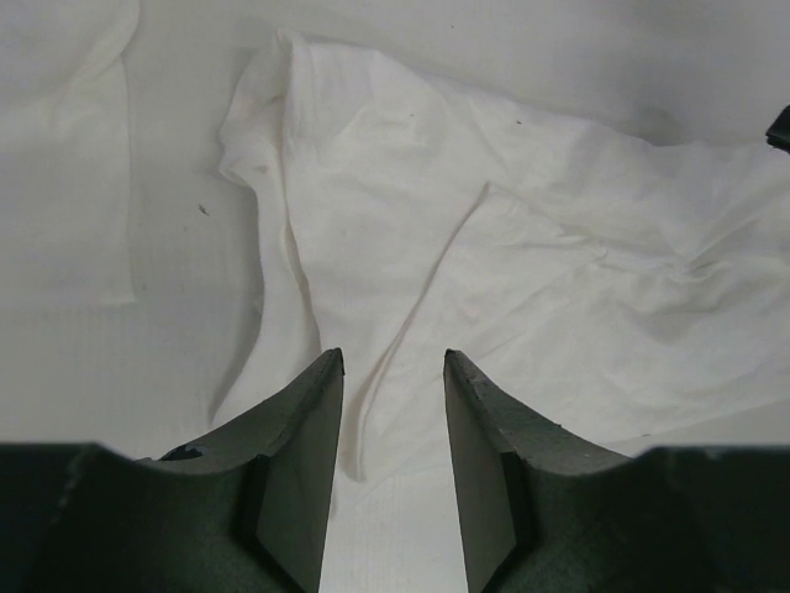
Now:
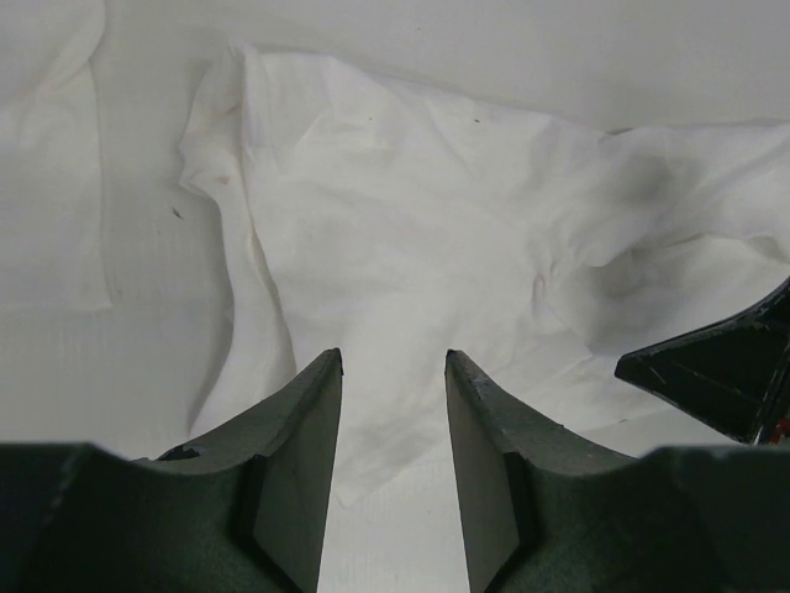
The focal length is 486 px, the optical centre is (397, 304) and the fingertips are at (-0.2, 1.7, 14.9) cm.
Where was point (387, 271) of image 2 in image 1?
[420, 270]
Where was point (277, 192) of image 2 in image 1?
[314, 184]
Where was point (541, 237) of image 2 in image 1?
[577, 244]
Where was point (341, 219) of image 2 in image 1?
[376, 215]
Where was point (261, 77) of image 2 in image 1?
[307, 67]
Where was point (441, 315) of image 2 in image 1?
[471, 317]
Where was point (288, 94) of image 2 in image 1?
[332, 86]
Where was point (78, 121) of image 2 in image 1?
[108, 114]
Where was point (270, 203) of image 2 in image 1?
[307, 195]
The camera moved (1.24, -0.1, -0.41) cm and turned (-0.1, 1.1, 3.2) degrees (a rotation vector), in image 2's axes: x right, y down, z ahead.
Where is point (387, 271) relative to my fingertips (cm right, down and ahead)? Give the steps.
Match in image 1: (420, 270)
Lens distortion: small
With the camera's turn undone = (420, 270) rotated by (0.1, -1.1, -3.2) degrees = (409, 268)
Shift in x = 409 - 387 = 22 px
Pixels from centre = 409 - 397 = 12 px
Depth = (focal length · move right - pixels from centre · move ahead) / shift = (486 · 1.24 - 12 · (-0.41)) / 22 = (602.64 - (-4.92)) / 22 = 607.56 / 22 = 27.6 cm
Right of the camera = (x - centre x) · depth / focal length = (387 - 397) · 27.6 / 486 = -0.6 cm
Down from the camera = (y - centre y) · depth / focal length = (271 - 304) · 27.6 / 486 = -1.9 cm
Offset = (right, down, depth) - fingertips = (-0.6, -1.9, 27.6) - (-0.2, 1.7, 14.9) = (-0.4, -3.6, 12.7) cm
Would the fingertips close on that exact spot? no
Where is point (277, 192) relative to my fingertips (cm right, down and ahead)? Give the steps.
Match in image 1: (314, 184)
Lens distortion: small
With the camera's turn undone = (314, 184) rotated by (0.1, -1.1, -3.2) degrees = (298, 188)
Shift in x = 298 - 277 = 21 px
Pixels from centre = 298 - 397 = -99 px
Depth = (focal length · move right - pixels from centre · move ahead) / shift = (486 · 1.24 - (-99) · (-0.41)) / 21 = (602.64 - 40.59) / 21 = 562.05 / 21 = 26.8 cm
Right of the camera = (x - centre x) · depth / focal length = (277 - 397) · 26.8 / 486 = -6.6 cm
Down from the camera = (y - centre y) · depth / focal length = (192 - 304) · 26.8 / 486 = -6.2 cm
Offset = (right, down, depth) - fingertips = (-6.6, -6.2, 26.8) - (-0.2, 1.7, 14.9) = (-6.4, -7.9, 11.9) cm
Would the fingertips close on that exact spot? no
